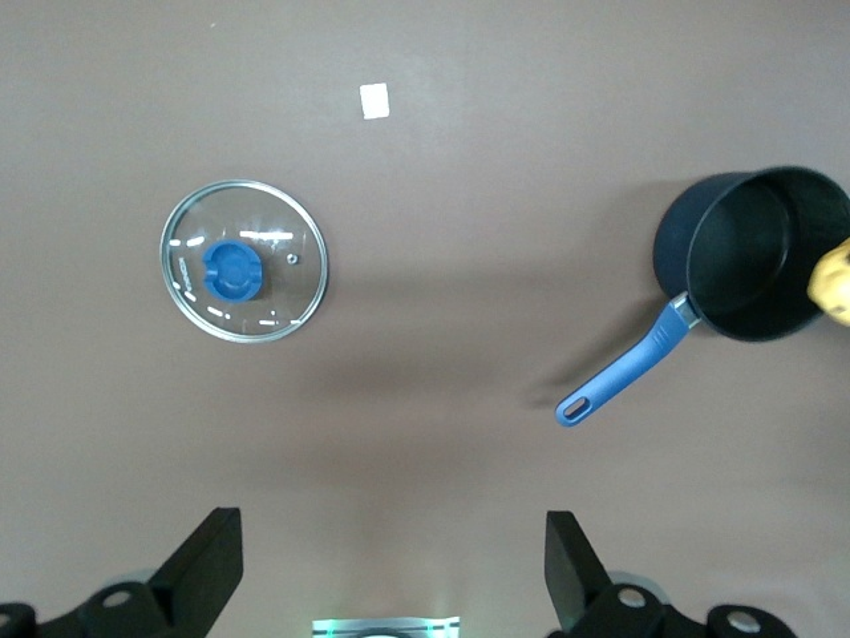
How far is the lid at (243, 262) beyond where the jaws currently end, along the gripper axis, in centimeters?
33.6 centimeters from the fingertips.
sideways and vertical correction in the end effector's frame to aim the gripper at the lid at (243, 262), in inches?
Move the gripper 6.6 inches left and 3.6 inches up.
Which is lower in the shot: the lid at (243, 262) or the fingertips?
The fingertips are lower in the shot.
